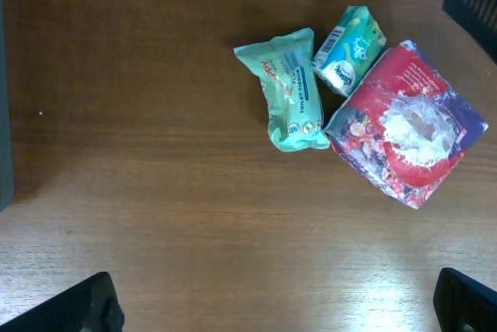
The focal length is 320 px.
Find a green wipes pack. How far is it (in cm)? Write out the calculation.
Pixel: (278, 59)
Edges: (273, 38), (289, 150)
Apparent size = √((289 − 273)² + (150 − 38)²) = 113 px
Real size ≈ 11.2 cm
Distance from the camera = focal length × real size / apparent size = 320 × 11.2 / 113 = 31.7 cm
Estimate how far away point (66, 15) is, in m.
0.317
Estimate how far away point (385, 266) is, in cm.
41.1
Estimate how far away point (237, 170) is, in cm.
36.6
